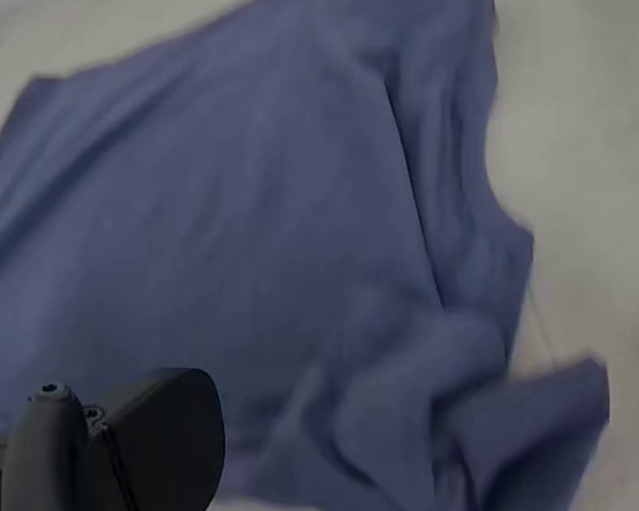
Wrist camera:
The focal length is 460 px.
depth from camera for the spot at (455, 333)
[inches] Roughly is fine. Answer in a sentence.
Measured from the camera, the spot at (455, 333) is 8 inches away.
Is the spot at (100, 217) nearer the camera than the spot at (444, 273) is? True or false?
false
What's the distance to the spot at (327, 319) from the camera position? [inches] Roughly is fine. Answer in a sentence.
From the viewpoint of this photo, the spot at (327, 319) is 10 inches away.
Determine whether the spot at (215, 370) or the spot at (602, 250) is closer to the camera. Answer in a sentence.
In the comparison between the spot at (215, 370) and the spot at (602, 250), the closer to the camera is the spot at (602, 250).
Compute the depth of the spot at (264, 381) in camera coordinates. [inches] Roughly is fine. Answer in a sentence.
The distance between the lens and the spot at (264, 381) is 10 inches.
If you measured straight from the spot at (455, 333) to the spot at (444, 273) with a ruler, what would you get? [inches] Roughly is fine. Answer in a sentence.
The segment joining the spot at (455, 333) and the spot at (444, 273) has a length of 2 inches.
